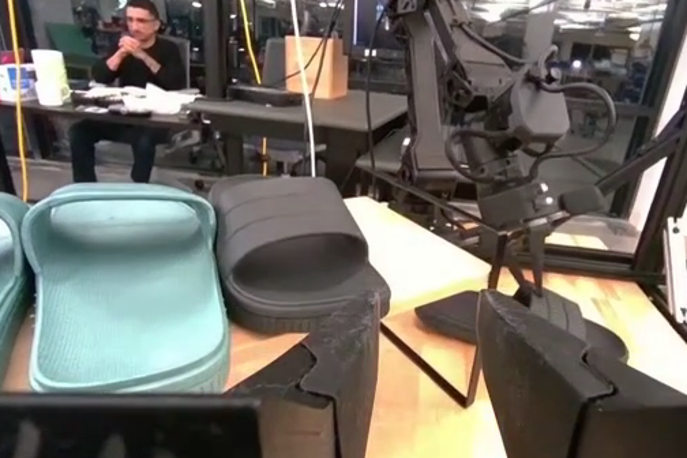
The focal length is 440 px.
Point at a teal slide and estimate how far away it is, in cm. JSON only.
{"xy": [117, 237], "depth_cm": 28.5}
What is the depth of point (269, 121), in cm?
102.4
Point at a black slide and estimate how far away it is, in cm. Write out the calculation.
Pixel: (296, 269)
Edges: (219, 264), (363, 236)
Size in the image = sqrt((363 - 219)**2 + (264 - 236)**2) = 147 px
Physical size ~ 8.7 cm
Depth = focal length * physical size / size in the image = 440 * 8.7 / 147 = 26.0 cm
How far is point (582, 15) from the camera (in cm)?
309.9
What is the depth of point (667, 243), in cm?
64.3
